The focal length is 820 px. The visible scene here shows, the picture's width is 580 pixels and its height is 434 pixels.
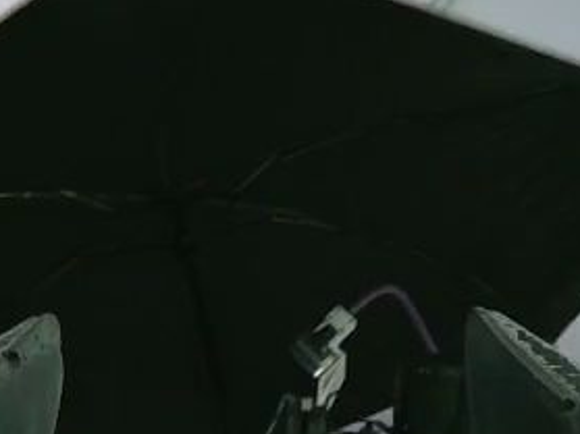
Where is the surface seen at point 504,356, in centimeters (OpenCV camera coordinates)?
(3.2, 2.1, 12.3)

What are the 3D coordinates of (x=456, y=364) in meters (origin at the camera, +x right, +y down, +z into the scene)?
(0.125, 0.112, 0.616)

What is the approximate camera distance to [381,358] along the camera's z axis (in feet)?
2.326

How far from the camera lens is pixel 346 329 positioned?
65.4 cm

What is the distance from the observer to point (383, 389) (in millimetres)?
729

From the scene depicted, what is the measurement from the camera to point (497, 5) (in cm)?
114.2

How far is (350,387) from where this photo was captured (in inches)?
28.81

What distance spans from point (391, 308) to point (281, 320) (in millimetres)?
96

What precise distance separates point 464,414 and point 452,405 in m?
0.011

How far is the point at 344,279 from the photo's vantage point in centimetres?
69.5

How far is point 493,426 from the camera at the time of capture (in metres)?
0.130

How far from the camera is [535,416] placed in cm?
10.9
